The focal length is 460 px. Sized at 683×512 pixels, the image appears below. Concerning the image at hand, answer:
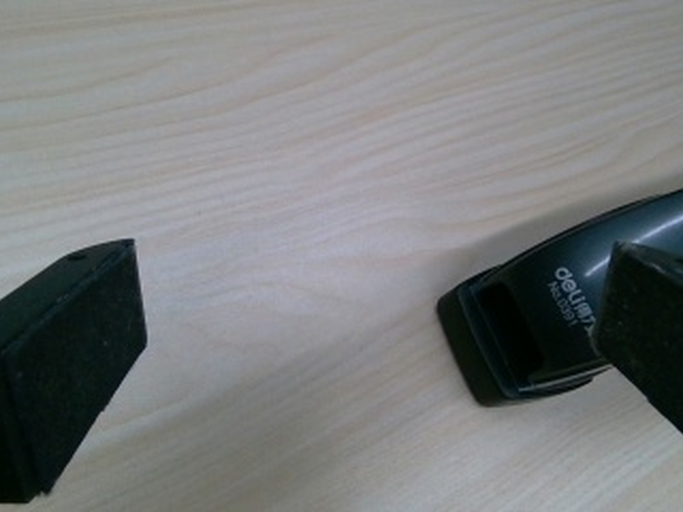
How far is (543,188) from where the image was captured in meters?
0.229

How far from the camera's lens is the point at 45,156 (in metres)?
0.176

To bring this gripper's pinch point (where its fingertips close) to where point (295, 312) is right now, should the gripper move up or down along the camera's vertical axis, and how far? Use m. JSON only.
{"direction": "down", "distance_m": 0.019}

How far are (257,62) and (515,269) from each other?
15.3 centimetres

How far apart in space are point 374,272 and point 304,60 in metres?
0.116

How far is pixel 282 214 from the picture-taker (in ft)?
0.618

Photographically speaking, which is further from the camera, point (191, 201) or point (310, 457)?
point (191, 201)

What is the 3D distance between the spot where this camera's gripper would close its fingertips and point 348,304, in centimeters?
6.9

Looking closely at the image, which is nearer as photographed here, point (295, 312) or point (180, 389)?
point (180, 389)

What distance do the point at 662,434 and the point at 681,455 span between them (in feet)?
0.033

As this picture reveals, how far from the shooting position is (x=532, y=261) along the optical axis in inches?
6.10

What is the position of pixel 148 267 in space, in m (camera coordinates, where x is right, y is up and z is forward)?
(-0.070, -0.004, 0.166)

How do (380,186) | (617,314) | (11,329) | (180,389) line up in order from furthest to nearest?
(380,186) > (180,389) > (617,314) > (11,329)

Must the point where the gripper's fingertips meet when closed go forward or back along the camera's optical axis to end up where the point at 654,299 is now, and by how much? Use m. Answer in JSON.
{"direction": "back", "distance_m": 0.031}

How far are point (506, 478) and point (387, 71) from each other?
0.194m

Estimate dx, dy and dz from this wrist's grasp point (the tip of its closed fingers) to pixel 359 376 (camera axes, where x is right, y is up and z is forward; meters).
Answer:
(-0.002, -0.041, 0.055)

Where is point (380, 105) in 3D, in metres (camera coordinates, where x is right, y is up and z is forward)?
(0.019, 0.074, 0.228)

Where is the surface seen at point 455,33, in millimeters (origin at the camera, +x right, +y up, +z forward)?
(66, 129, 267)

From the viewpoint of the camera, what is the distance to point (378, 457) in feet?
0.513

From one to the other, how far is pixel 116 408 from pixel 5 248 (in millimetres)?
69

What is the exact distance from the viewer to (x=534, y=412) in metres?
0.177

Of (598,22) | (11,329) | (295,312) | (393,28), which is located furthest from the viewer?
(598,22)

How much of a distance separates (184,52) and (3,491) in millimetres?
201

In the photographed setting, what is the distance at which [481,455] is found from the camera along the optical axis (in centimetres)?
16.5

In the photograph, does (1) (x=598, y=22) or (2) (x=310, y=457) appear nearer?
(2) (x=310, y=457)

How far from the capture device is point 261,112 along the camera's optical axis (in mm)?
209

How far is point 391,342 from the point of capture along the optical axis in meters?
0.176
